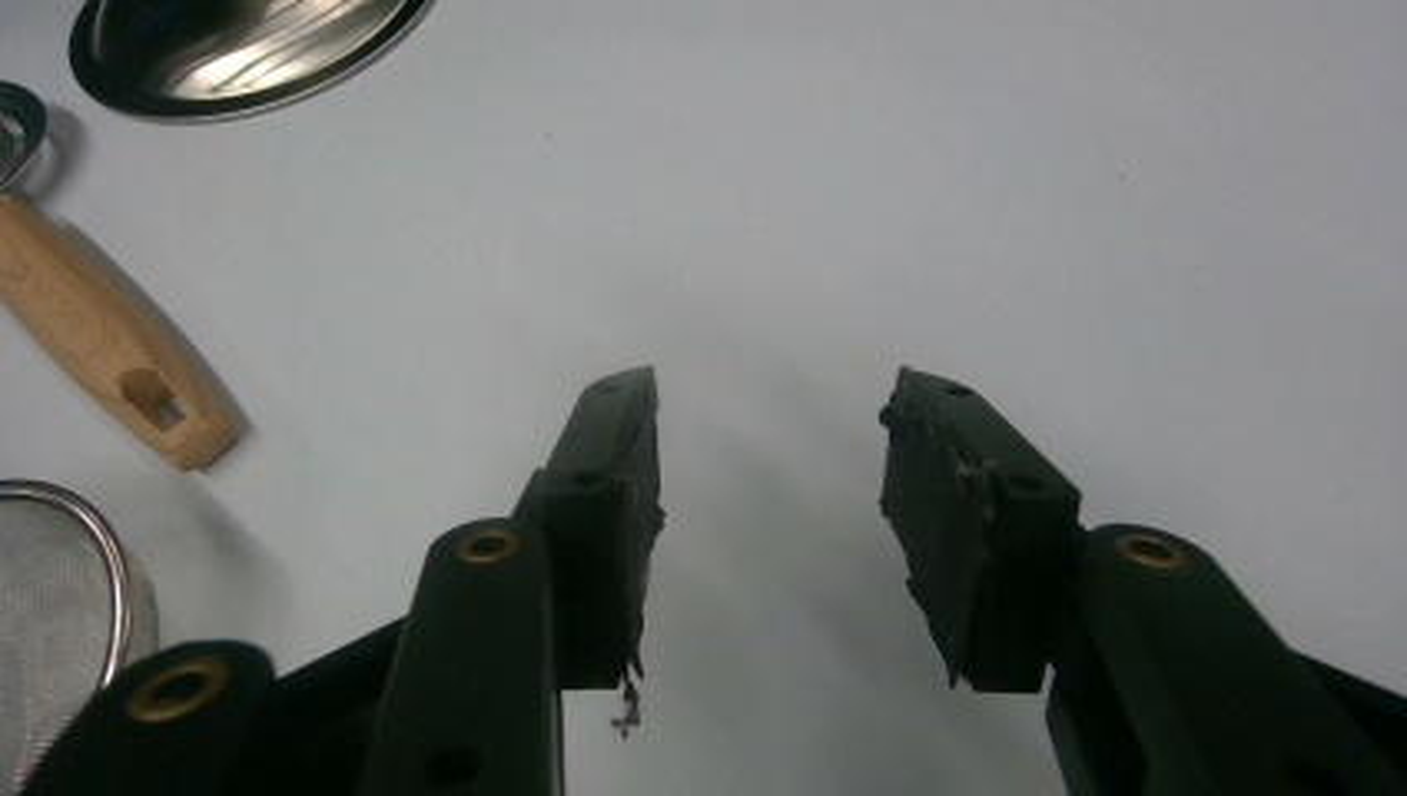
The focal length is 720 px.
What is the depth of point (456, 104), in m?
0.245
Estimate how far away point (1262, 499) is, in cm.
16.0
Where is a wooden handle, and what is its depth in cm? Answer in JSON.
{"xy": [97, 343], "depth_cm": 18.6}
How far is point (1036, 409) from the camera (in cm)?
17.4
